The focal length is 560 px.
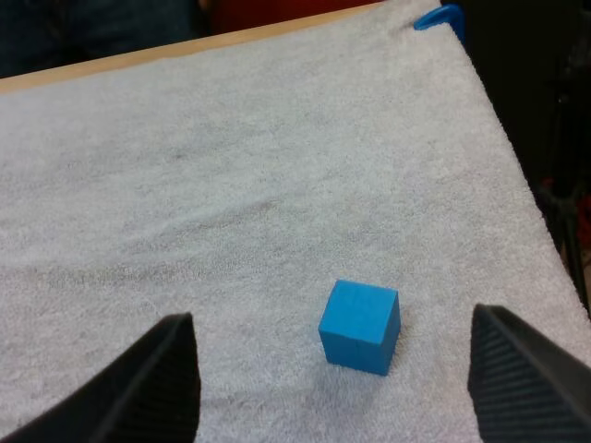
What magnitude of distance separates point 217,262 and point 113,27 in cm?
45.2

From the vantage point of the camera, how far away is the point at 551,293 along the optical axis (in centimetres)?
37.3

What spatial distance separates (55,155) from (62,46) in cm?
25.3

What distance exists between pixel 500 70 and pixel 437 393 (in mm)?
872

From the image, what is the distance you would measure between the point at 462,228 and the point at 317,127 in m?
0.184

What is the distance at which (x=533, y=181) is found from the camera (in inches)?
50.01

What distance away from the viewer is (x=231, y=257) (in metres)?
0.446

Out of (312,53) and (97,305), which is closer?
(97,305)

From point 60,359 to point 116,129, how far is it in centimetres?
27.6

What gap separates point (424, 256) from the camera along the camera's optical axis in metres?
0.413

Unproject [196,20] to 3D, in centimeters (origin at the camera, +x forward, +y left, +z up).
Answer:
(77.8, 14.6, 28.8)

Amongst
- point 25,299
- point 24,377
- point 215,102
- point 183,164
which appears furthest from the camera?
point 215,102

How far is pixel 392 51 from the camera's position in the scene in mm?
602

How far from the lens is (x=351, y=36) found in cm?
63.8

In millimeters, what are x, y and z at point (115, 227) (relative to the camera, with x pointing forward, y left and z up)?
(494, 163, 2)

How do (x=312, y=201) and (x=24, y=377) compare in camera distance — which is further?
(x=312, y=201)

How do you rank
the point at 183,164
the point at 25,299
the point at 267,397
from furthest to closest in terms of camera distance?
the point at 183,164, the point at 25,299, the point at 267,397

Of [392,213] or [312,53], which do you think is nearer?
[392,213]

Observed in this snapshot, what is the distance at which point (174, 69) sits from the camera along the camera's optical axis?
66.2cm

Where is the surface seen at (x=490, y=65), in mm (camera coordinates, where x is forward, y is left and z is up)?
(1053, -350, 306)

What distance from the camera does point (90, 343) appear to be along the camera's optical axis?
41.3cm

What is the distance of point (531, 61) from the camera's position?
1050 millimetres

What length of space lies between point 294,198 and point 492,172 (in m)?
0.164
